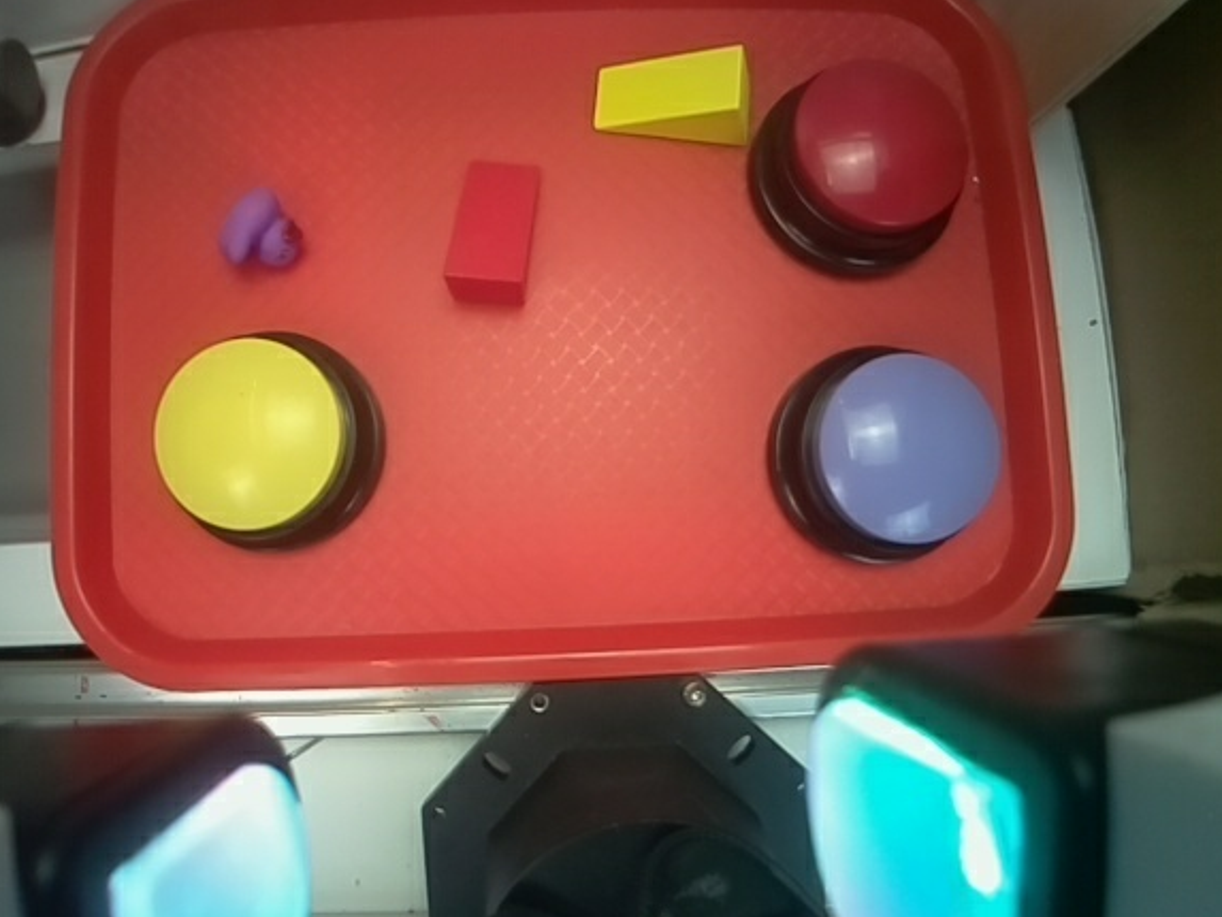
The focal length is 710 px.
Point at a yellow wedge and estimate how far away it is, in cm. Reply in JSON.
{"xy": [677, 94], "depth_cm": 28.2}
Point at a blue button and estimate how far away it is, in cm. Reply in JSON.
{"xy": [896, 448], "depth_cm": 26.0}
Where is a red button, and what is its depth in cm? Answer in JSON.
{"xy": [866, 152], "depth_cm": 25.8}
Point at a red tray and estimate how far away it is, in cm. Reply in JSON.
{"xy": [561, 602], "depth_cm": 29.2}
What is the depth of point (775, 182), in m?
0.28
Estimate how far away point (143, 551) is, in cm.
29.3
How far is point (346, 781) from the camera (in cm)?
29.6
